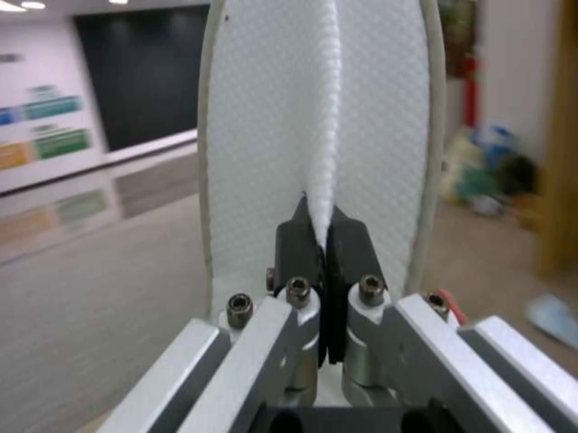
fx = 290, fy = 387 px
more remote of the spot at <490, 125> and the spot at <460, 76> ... The spot at <460, 76>.
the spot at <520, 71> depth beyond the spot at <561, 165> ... 450 mm.
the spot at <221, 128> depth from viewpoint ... 177 mm.
